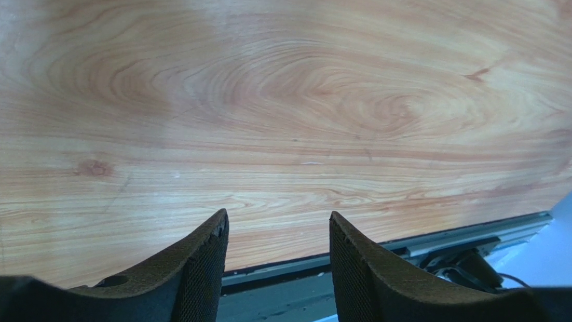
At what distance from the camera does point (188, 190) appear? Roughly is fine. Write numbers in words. two hundred two millimetres
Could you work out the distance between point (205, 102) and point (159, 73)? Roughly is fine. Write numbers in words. twenty-seven millimetres
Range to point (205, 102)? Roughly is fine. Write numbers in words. one hundred sixty-eight millimetres
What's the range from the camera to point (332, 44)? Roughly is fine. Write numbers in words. one hundred seventy-nine millimetres
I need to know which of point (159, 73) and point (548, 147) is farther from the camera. point (548, 147)
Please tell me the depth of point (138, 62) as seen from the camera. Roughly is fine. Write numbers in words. one hundred forty-two millimetres
